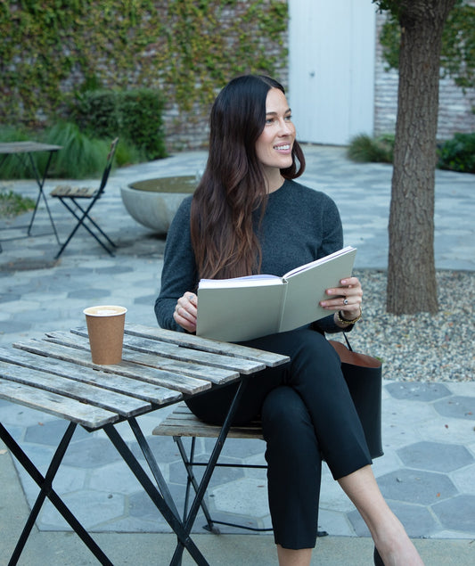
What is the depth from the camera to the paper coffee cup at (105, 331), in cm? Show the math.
Opposite edges: (104, 305), (104, 365)
True span across the view ≈ 13.2 cm
Apparent span = 365 - 305 = 60 px
Focal length ≈ 790 px
Distance = focal length · true span / apparent span = 790 · 13.2 / 60 = 173.8 cm
